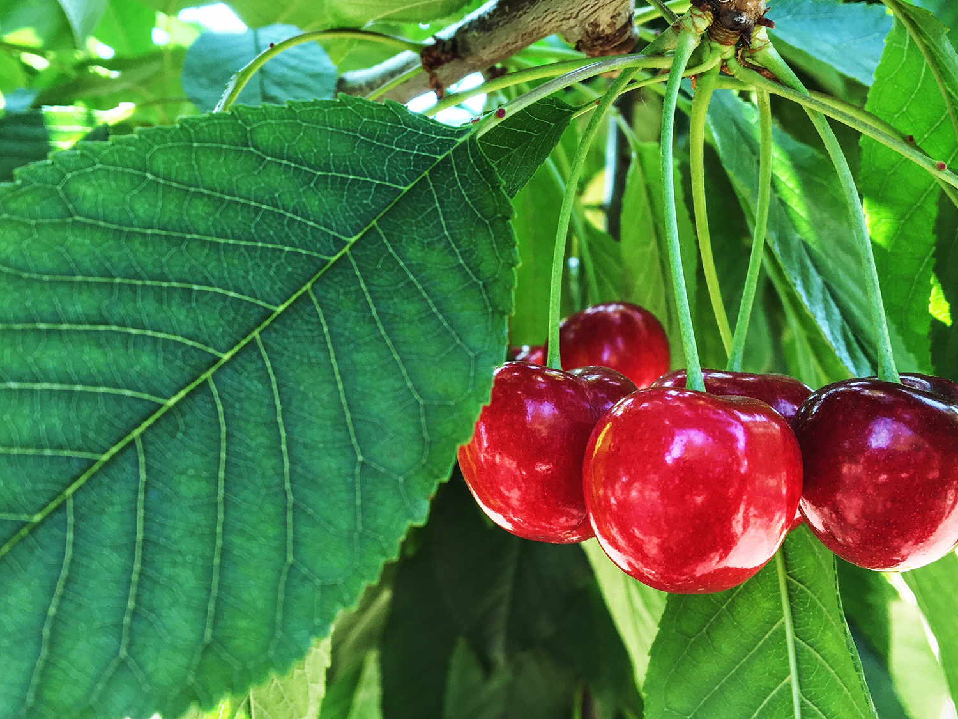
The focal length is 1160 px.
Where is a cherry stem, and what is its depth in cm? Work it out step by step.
Location: (670, 208)
Opposite edges: (677, 36), (688, 386)
Size in the image = √((688 − 677)² + (386 − 36)²) = 350 px
True size ≈ 4.5 cm
Depth = focal length × true size ÷ size in the image = 1160 × 4.5 ÷ 350 = 14.9 cm
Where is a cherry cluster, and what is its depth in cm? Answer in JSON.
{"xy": [723, 459], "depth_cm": 12.9}
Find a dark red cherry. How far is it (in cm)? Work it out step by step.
Location: (691, 487)
Opposite edges: (584, 482), (799, 493)
Size in the image = √((799 − 584)² + (493 − 482)²) = 215 px
True size ≈ 2.4 cm
Depth = focal length × true size ÷ size in the image = 1160 × 2.4 ÷ 215 = 12.9 cm
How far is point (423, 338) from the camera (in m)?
0.129
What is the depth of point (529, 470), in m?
0.146
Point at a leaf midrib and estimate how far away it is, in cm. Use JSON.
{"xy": [137, 430], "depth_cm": 12.1}
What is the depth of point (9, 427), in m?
0.117
